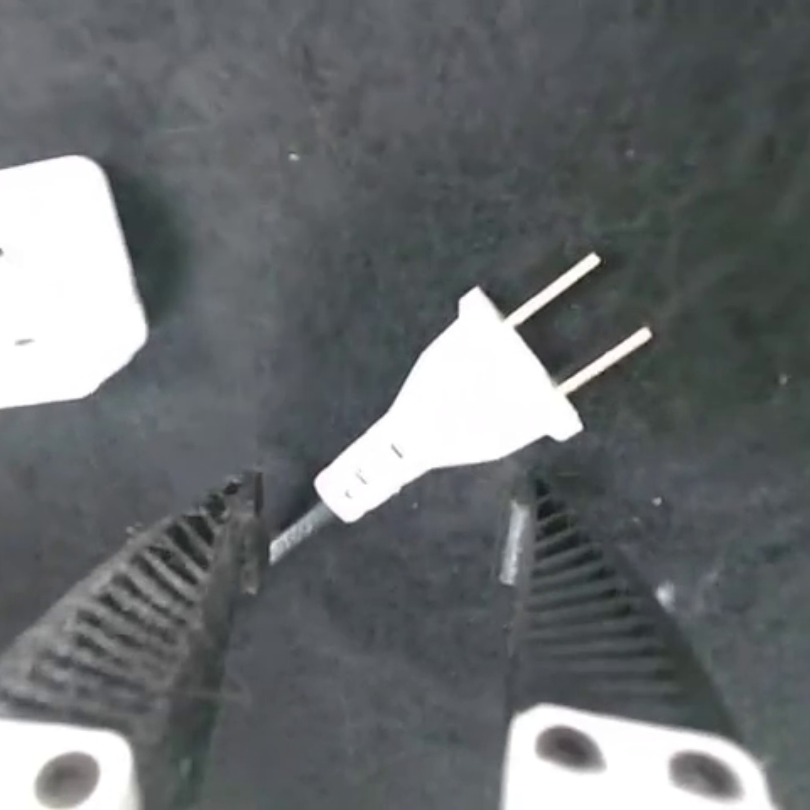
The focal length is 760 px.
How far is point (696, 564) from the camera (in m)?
0.12
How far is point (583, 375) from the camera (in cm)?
11.3
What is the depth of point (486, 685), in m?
0.14
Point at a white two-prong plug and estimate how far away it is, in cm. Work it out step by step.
Location: (478, 397)
Opposite edges: (425, 351), (534, 440)
Size in the image = sqrt((534 - 425)^2 + (440 - 351)^2) = 141 px
Real size: about 2.0 cm
Distance from the camera = focal length * real size / size in the image = 760 * 2.0 / 141 = 10.8 cm
